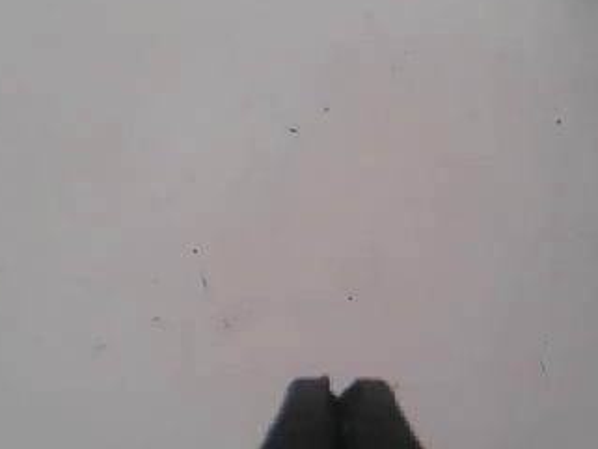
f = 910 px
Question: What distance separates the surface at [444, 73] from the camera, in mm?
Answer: 338 mm.

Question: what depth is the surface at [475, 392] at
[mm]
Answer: 248 mm.

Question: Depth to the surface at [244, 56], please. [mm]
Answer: 350 mm.

